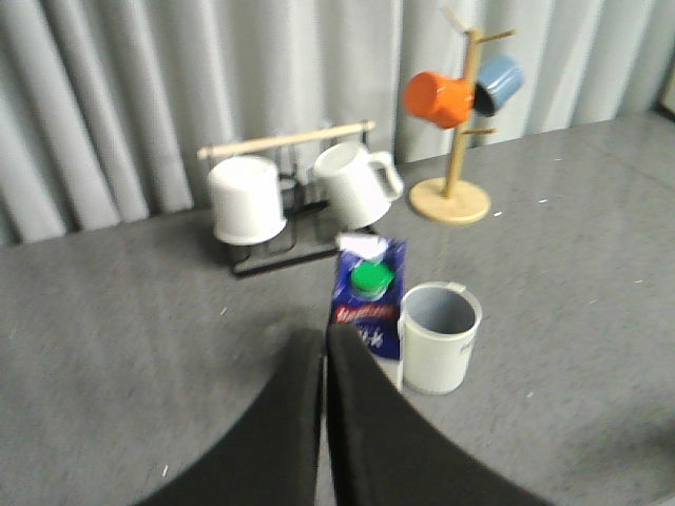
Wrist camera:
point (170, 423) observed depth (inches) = 21.7
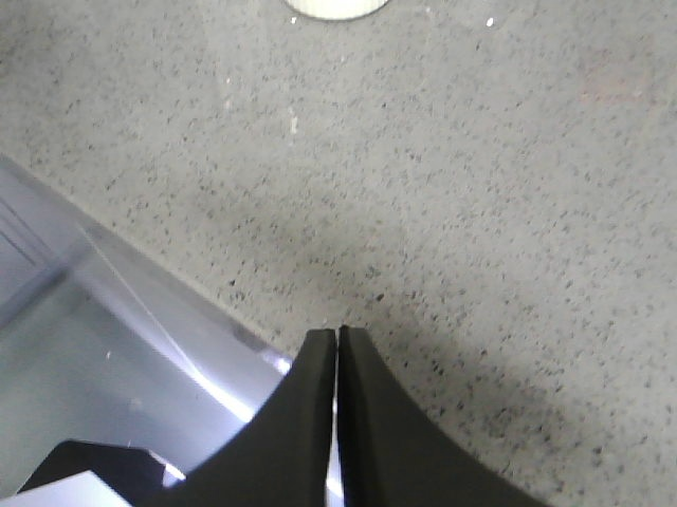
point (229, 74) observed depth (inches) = 11.7
